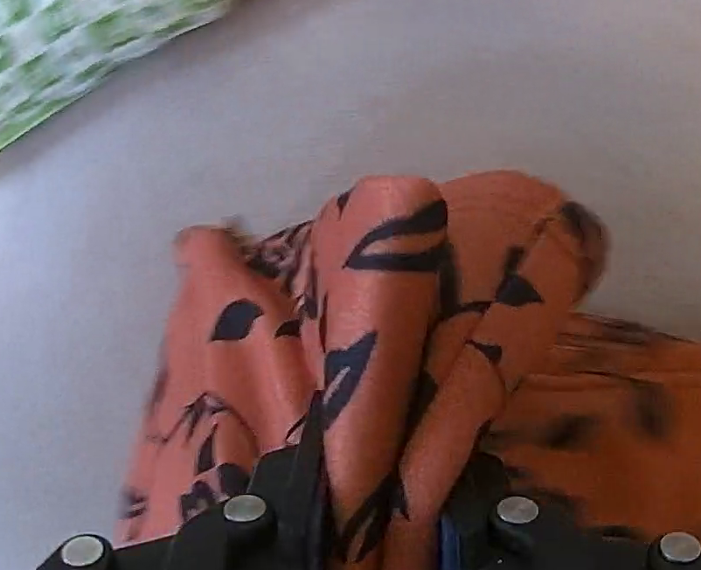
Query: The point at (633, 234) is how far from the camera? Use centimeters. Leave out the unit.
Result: 21.2
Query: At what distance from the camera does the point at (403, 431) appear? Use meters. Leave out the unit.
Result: 0.088
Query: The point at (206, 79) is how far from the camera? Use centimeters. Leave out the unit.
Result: 41.1
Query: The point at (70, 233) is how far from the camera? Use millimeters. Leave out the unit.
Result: 386
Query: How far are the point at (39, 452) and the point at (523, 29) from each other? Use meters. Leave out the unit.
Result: 0.406
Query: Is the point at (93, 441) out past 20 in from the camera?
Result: No
